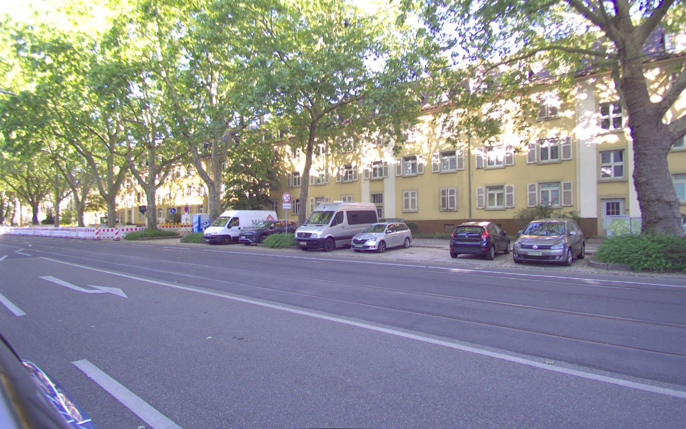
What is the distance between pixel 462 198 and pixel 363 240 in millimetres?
13263

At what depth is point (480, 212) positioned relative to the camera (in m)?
26.6

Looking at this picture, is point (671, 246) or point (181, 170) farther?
point (181, 170)

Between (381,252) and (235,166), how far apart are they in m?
24.4

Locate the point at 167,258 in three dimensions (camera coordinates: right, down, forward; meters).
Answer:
(-7.14, 1.83, 14.91)

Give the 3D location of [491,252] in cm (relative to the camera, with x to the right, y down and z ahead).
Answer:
(601, 148, 1395)

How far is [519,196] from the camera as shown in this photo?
24945 millimetres

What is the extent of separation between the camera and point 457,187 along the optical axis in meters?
27.7

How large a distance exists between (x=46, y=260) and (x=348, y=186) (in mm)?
23965

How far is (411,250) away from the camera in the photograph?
1886 cm

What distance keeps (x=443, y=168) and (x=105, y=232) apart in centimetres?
3272

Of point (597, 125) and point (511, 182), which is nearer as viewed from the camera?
point (597, 125)

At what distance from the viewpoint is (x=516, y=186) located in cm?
2508

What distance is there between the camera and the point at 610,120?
88.4 ft

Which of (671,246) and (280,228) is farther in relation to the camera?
(280,228)

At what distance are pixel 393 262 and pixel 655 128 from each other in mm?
9602

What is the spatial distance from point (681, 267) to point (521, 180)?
1558 cm

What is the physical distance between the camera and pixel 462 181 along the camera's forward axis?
2743 cm

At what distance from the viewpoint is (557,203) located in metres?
23.7

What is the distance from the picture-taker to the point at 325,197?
36.1 meters

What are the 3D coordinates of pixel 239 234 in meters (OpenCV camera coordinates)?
(-6.27, 1.34, 22.81)

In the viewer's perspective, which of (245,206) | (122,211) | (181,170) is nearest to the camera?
(245,206)

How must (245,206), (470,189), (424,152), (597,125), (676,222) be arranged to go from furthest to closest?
(245,206) → (424,152) → (470,189) → (597,125) → (676,222)
